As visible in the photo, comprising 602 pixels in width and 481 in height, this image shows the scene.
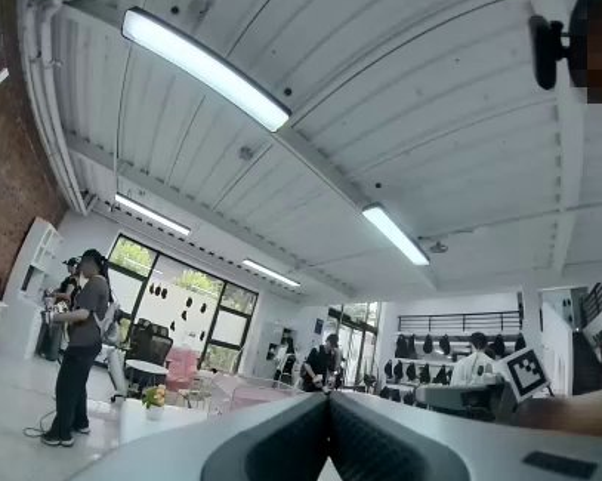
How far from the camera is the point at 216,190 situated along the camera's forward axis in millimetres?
2978

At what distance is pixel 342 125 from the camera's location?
1791mm

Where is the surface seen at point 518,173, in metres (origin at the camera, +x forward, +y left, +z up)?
(1.493, -1.913, 0.721)

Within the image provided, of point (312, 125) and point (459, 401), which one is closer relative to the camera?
point (459, 401)

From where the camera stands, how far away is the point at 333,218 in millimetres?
2912

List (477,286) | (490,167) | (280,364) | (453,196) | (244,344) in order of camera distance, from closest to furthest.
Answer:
(490,167)
(453,196)
(477,286)
(280,364)
(244,344)

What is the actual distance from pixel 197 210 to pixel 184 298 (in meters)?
2.667

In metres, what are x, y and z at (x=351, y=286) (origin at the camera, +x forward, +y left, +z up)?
(4.862, -1.136, -1.023)

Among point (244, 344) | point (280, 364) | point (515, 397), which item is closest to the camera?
point (515, 397)

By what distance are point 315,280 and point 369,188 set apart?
2.625 meters

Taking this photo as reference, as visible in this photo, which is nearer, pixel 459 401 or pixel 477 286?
pixel 459 401

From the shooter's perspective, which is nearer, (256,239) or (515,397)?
(515,397)

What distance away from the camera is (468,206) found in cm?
204.1

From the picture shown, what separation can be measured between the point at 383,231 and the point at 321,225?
3.595ft

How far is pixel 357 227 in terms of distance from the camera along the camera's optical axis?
115.72 inches

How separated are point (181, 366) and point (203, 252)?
2.593 metres

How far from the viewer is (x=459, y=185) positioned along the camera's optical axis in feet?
6.188

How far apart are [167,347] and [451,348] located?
13.816 feet

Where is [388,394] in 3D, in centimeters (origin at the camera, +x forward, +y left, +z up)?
(268.0, -131.0, -231.4)

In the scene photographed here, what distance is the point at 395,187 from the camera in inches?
85.97

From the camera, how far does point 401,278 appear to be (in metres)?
3.920

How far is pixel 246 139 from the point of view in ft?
7.125

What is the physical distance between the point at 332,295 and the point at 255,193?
10.558 ft
